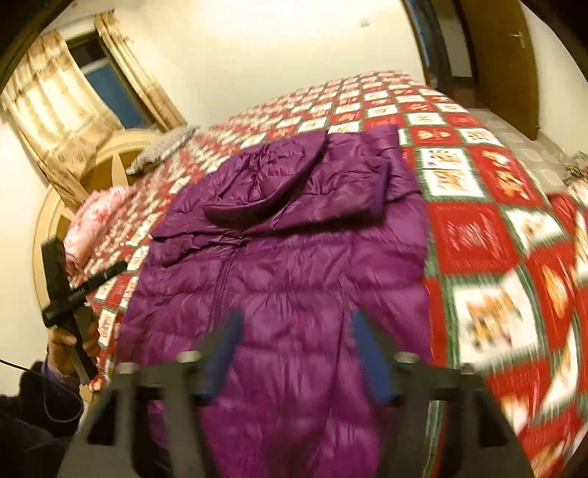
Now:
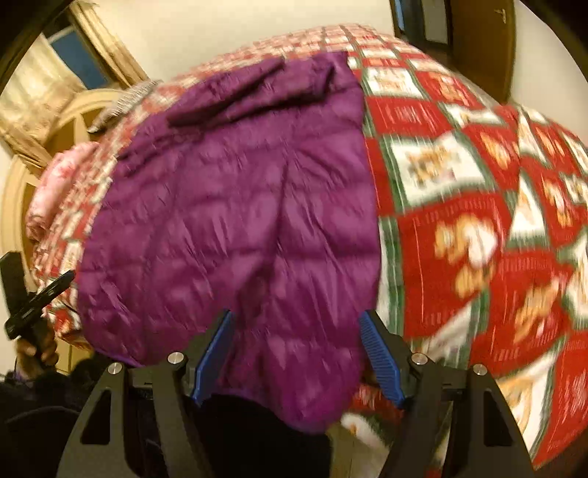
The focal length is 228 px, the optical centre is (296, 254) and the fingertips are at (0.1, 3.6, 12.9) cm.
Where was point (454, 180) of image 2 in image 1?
[509, 347]
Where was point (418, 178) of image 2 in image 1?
[475, 338]
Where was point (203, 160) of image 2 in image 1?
[246, 284]
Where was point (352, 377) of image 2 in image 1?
out of view
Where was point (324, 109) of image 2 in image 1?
[383, 232]
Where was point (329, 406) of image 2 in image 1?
out of view
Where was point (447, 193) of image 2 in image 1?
[499, 364]
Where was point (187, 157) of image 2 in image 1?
[229, 270]
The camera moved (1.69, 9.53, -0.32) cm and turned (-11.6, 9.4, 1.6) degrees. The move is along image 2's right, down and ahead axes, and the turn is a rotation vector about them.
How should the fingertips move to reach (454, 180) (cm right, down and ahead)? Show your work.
Same point in image 1: (509, 347)
Lens distortion: too large to triangulate
Depth ≈ 14.2 cm
Right of the camera ≈ 12.6 cm
Down from the camera ≈ -5.9 cm
From the fingertips = (right, down, depth) − fingertips = (12.6, -5.9, 14.2) − (0.1, 3.6, 12.9) = (12.5, -9.5, 1.3) cm
Between the fingers? no
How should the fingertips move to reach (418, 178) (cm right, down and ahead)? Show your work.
Same point in image 1: (475, 338)
Lens distortion: too large to triangulate
Depth ≈ 15.6 cm
Right of the camera ≈ 9.7 cm
Down from the camera ≈ -6.1 cm
From the fingertips = (right, down, depth) − fingertips = (9.7, -6.1, 15.6) − (0.1, 3.6, 12.9) = (9.6, -9.7, 2.7) cm
Between the fingers? no
